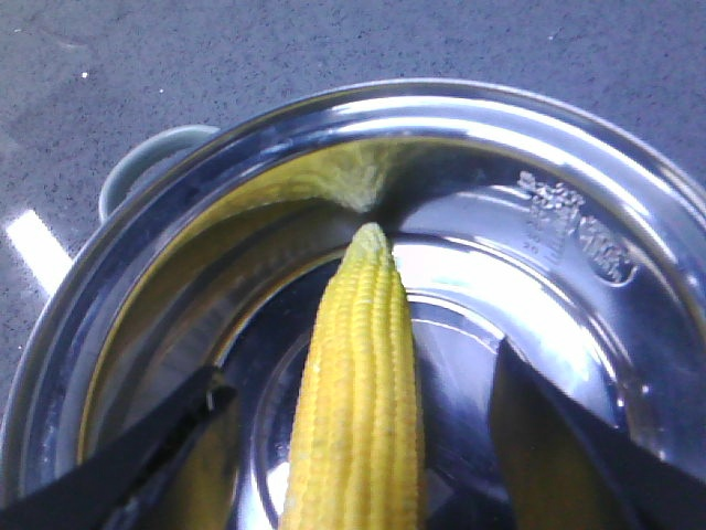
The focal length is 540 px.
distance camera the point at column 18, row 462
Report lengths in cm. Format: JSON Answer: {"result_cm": 16.8}
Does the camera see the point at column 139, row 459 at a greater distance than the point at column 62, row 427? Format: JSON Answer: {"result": false}
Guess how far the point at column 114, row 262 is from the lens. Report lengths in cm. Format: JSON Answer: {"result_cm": 19.6}
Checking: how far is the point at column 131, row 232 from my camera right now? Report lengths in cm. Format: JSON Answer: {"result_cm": 20.0}
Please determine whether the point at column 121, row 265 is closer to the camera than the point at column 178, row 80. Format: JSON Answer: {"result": true}
